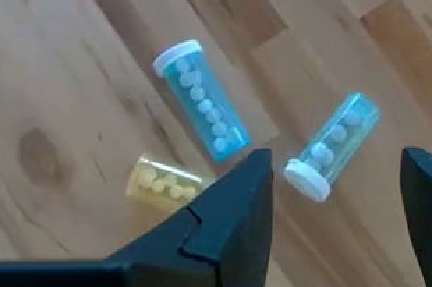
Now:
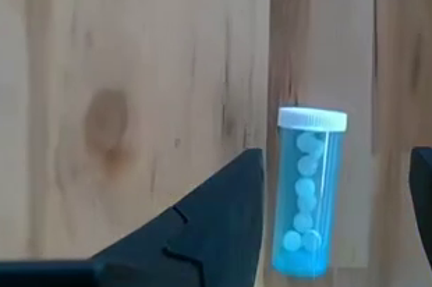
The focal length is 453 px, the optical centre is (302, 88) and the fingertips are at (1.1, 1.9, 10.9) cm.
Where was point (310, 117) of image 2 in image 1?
[175, 55]
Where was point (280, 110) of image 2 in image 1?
[154, 66]
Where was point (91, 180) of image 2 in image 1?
[57, 204]
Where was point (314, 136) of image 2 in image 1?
[188, 72]
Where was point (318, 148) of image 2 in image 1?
[196, 77]
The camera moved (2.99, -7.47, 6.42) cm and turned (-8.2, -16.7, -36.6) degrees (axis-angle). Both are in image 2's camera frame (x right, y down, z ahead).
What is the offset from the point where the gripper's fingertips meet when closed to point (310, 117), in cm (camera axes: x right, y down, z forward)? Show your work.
Same point in image 1: (175, 55)
Lens distortion: small
Without the rotation = (175, 55) rotated by (8.2, 16.7, 36.6) degrees = (365, -35)
Parallax in y = -35 - 117 = -152 px
Pixels from centre = -35 - 88 = -123 px
Depth = (focal length × move down - pixels from centre × move ahead) / parallax = (453 × (-7.47) - (-123) × 6.42) / (-152) = (-3383.91 - (-789.66)) / (-152) = -2594.25 / (-152) = 17.1 cm
Right of the camera = (x - centre x) × depth / focal length = (310 - 302) × 17.1 / 453 = 0.3 cm
Down from the camera = (y - centre y) × depth / focal length = (117 - 88) × 17.1 / 453 = 1.1 cm
From the fingertips = (right, down, depth) - fingertips = (0.3, 1.1, 17.1) - (1.1, 1.9, 10.9) = (-0.8, -0.8, 6.2) cm
Would closing now pinch that exact spot? no
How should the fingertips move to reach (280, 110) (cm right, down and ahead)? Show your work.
Same point in image 1: (154, 66)
Lens distortion: small
Without the rotation = (154, 66) rotated by (8.2, 16.7, 36.6) degrees = (342, -37)
Parallax in y = -37 - 110 = -147 px
Pixels from centre = -37 - 88 = -125 px
Depth = (focal length × move down - pixels from centre × move ahead) / parallax = (453 × (-7.47) - (-125) × 6.42) / (-147) = (-3383.91 - (-802.5)) / (-147) = -2581.41 / (-147) = 17.6 cm
Right of the camera = (x - centre x) × depth / focal length = (280 - 302) × 17.6 / 453 = -0.9 cm
Down from the camera = (y - centre y) × depth / focal length = (110 - 88) × 17.6 / 453 = 0.9 cm
From the fingertips = (right, down, depth) - fingertips = (-0.9, 0.9, 17.6) - (1.1, 1.9, 10.9) = (-2.0, -1.0, 6.7) cm
Would closing now pinch that exact spot? no
